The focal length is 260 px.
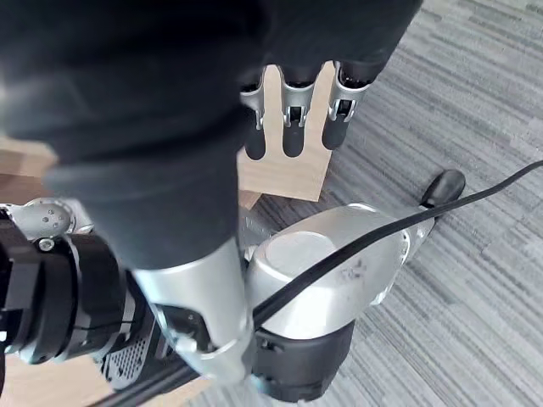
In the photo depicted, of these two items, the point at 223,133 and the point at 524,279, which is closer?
the point at 223,133

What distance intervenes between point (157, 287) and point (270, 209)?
0.910m

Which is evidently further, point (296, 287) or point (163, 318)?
point (296, 287)

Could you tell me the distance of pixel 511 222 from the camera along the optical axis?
1.975 feet

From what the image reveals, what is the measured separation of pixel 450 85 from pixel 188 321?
0.889 meters

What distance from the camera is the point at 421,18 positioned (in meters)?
0.750

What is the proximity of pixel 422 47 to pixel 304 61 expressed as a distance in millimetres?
915

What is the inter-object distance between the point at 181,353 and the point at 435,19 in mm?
1016

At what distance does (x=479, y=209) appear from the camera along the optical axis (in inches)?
25.06

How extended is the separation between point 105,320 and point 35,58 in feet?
0.592

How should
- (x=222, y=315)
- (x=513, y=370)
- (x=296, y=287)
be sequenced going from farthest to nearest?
(x=513, y=370), (x=296, y=287), (x=222, y=315)

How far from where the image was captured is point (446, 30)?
70.8 cm

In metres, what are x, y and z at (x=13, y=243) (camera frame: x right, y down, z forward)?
(-0.149, 0.018, 0.153)

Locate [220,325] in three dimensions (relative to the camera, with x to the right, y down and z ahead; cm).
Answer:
(-1.8, 4.7, 10.8)

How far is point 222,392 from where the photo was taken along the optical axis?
32.85 inches

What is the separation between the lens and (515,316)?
0.584 meters

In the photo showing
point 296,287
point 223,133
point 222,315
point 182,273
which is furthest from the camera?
point 296,287

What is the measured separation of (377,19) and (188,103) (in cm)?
5.5

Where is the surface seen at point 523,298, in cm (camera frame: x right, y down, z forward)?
(59.7, 19.7, 58.0)

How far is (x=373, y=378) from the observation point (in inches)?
28.93

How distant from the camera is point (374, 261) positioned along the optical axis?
0.612ft

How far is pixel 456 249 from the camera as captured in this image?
65.8 cm

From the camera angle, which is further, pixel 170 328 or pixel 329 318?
pixel 329 318
